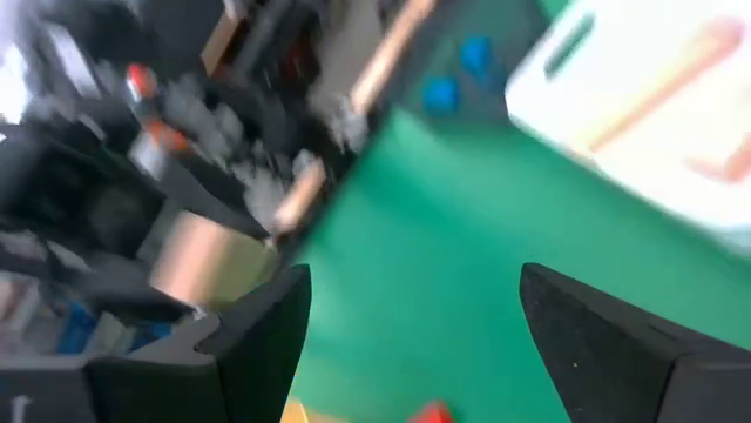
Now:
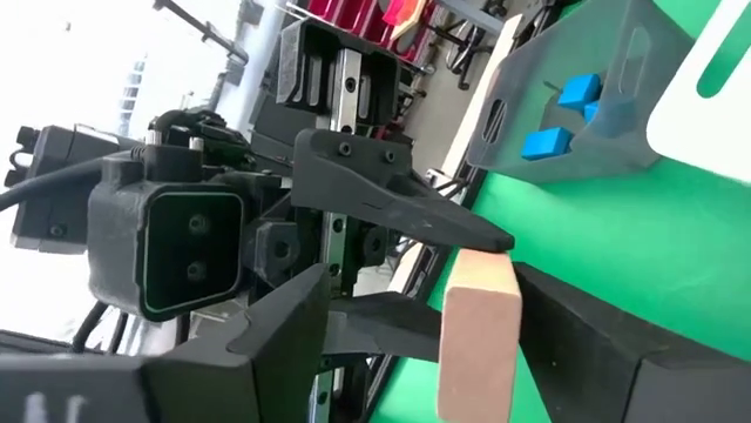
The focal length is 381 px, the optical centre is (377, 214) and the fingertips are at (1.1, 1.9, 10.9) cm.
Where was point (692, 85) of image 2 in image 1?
[542, 66]
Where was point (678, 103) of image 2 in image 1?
[531, 78]
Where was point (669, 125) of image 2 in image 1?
[524, 95]
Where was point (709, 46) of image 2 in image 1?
[554, 38]
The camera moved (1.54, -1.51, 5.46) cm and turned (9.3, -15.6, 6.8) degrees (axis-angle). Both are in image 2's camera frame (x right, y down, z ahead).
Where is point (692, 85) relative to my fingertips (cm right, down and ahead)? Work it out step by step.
Match in image 1: (542, 66)
Lens distortion: small
Without the rotation = (542, 66) rotated by (-9.3, 15.6, -6.8) degrees = (652, 89)
Disparity in x = 652 - 692 = -40 px
Pixels from centre = 652 - 377 = 275 px
Depth = (focal length * move right - pixels from centre * move ahead) / disparity = (381 * 1.54 - 275 * 5.46) / (-40) = (586.74 - 1501.5) / (-40) = -914.76 / (-40) = 22.9 cm
Right of the camera ≈ 19.3 cm
Down from the camera ≈ -7.8 cm
Offset = (right, down, depth) - fingertips = (19.3, -7.8, 22.9) - (1.1, 1.9, 10.9) = (18.2, -9.7, 12.0) cm
Would the fingertips close on that exact spot? no
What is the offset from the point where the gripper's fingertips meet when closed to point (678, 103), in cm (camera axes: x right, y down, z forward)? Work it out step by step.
Match in image 1: (531, 78)
Lens distortion: small
Without the rotation = (531, 78) rotated by (-9.3, 15.6, -6.8) degrees = (641, 104)
Disparity in x = 641 - 678 = -37 px
Pixels from centre = 641 - 377 = 264 px
Depth = (focal length * move right - pixels from centre * move ahead) / disparity = (381 * 1.54 - 264 * 5.46) / (-37) = (586.74 - 1441.44) / (-37) = -854.7 / (-37) = 23.1 cm
Right of the camera ≈ 18.6 cm
Down from the camera ≈ -6.8 cm
Offset = (right, down, depth) - fingertips = (18.6, -6.8, 23.1) - (1.1, 1.9, 10.9) = (17.5, -8.7, 12.2) cm
Would the fingertips close on that exact spot? no
